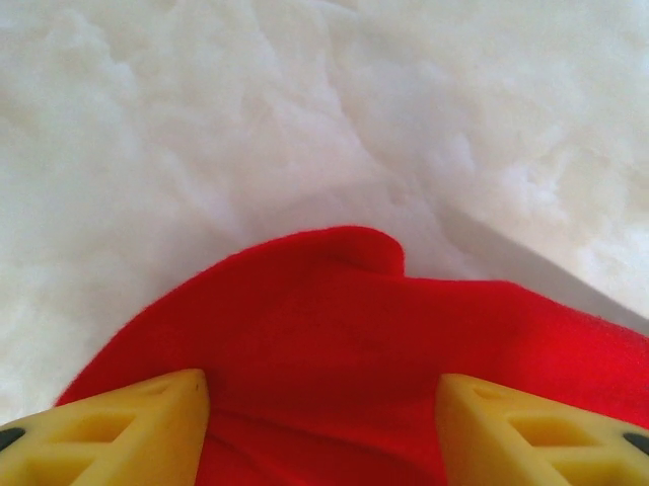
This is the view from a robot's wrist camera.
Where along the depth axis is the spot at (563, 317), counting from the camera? approx. 10.5 cm
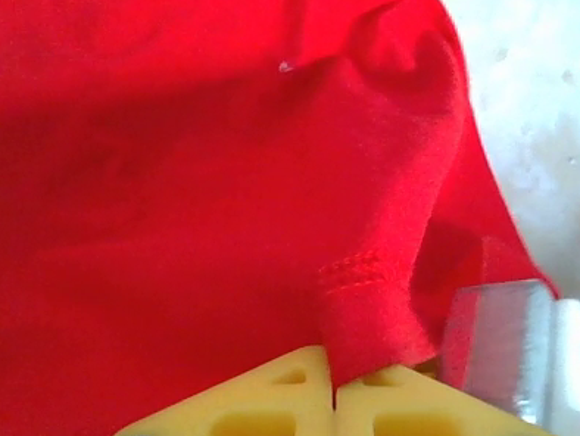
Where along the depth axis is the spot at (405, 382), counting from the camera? approx. 8.0 cm
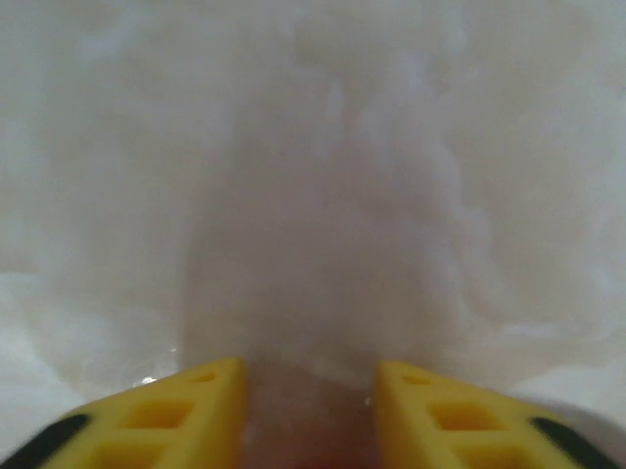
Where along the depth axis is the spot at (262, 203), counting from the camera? approx. 8.8 cm
